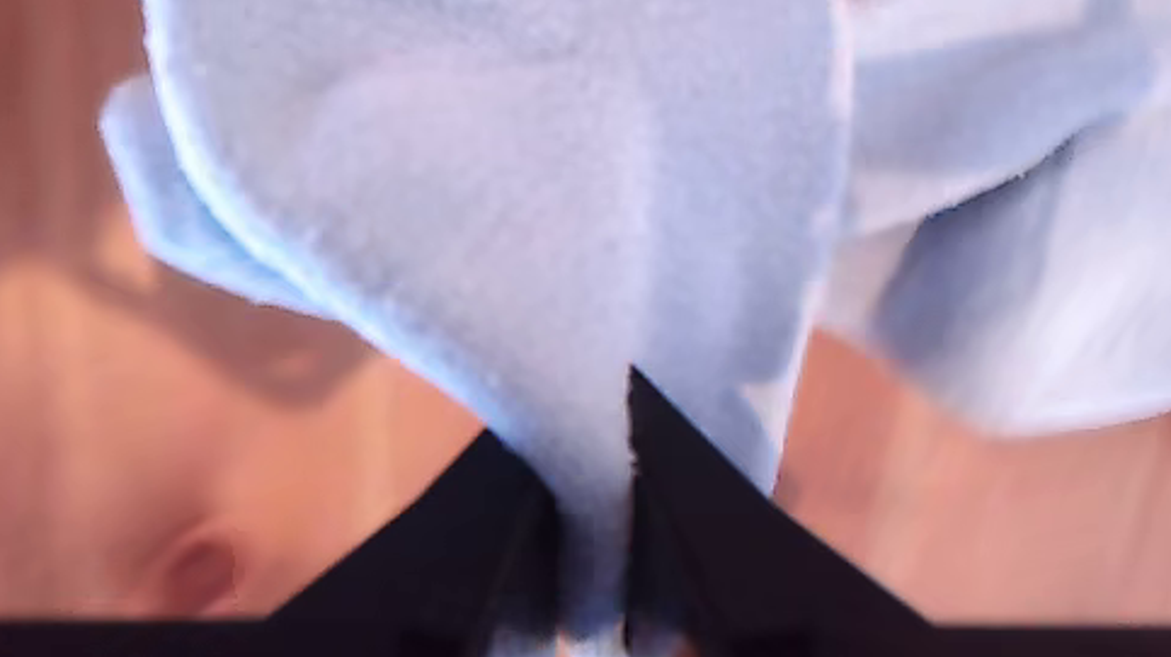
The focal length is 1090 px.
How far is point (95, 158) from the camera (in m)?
0.139
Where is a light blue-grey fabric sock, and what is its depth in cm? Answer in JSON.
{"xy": [493, 98], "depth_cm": 11.6}
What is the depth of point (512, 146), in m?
0.114
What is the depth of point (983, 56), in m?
0.146
